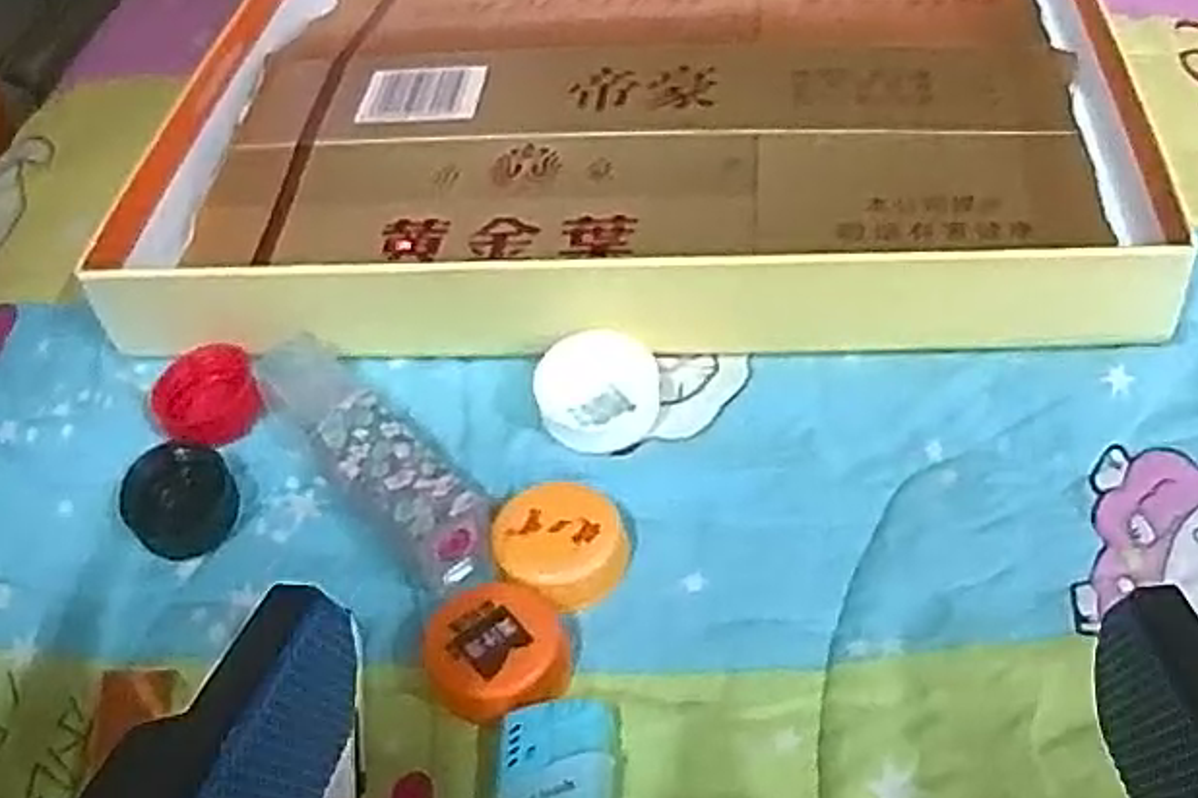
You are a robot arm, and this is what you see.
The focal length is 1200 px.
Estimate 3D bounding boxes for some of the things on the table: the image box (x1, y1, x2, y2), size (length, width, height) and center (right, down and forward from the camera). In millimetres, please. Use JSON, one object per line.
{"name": "clear tube with beads", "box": [252, 337, 490, 591], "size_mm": [81, 22, 17], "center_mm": [-57, 15, 286]}

